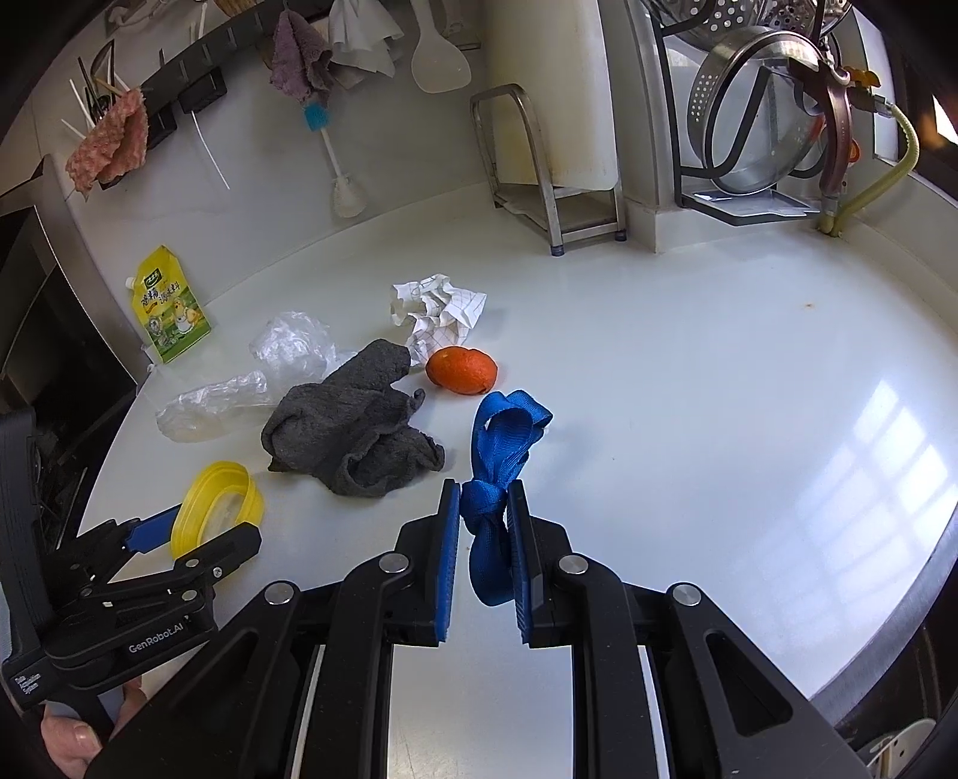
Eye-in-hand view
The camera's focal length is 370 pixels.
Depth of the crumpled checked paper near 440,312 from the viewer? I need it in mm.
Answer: 229 millimeters.
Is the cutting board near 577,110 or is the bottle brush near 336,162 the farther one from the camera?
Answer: The bottle brush.
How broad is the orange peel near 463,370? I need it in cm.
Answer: 2.7 centimeters.
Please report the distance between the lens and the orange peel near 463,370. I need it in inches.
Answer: 8.1 inches.
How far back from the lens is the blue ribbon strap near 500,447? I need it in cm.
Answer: 12.2 centimeters.
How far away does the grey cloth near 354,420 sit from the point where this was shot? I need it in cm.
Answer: 18.7 centimeters.
